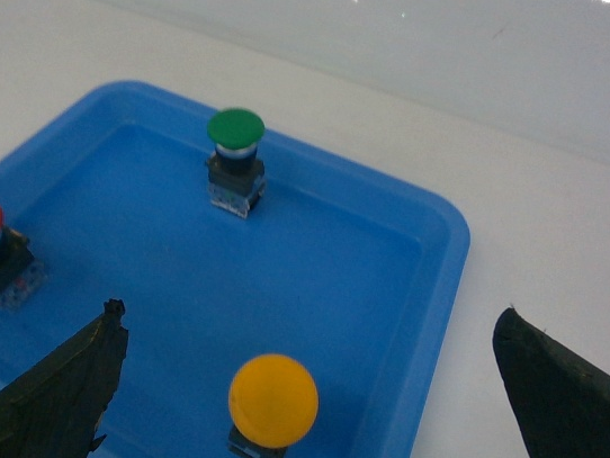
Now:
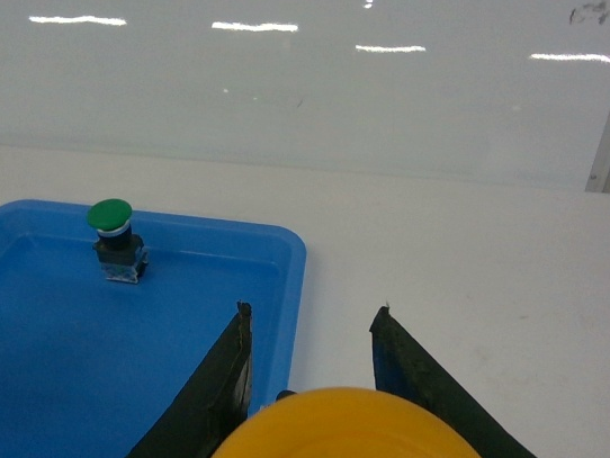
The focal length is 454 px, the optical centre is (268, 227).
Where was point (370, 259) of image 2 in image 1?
[543, 266]
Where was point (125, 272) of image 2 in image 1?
[235, 202]
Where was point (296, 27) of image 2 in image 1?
out of view
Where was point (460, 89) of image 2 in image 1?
out of view
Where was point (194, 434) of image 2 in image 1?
on the gripper
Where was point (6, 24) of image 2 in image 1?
out of view
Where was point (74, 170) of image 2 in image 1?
[196, 58]
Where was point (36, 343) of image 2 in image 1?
[121, 259]
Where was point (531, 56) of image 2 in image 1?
out of view
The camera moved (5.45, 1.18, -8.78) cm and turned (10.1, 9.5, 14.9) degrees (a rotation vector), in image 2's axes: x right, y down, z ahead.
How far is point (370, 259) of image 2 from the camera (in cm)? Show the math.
Match in image 1: (543, 266)
Lens distortion: small
Corrected for the turn = (543, 266) rotated by (-10.1, -9.5, -14.9) degrees = (463, 282)
Disparity in x = 463 - 370 = 93 px
Pixels from centre = 463 - 268 = 195 px
Depth = (focal length × move right - pixels from centre × move ahead) / disparity = (454 × 5.45 - 195 × (-8.78)) / 93 = (2474.3 - (-1712.1)) / 93 = 4186.4 / 93 = 45.0 cm
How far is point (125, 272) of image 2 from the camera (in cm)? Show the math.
Match in image 1: (235, 202)
Lens distortion: small
Corrected for the turn = (235, 202) rotated by (-10.1, -9.5, -14.9) degrees = (163, 302)
Disparity in x = 163 - 125 = 38 px
Pixels from centre = 163 - 268 = -105 px
Depth = (focal length × move right - pixels from centre × move ahead) / disparity = (454 × 5.45 - (-105) × (-8.78)) / 38 = (2474.3 - 921.9) / 38 = 1552.4 / 38 = 40.9 cm
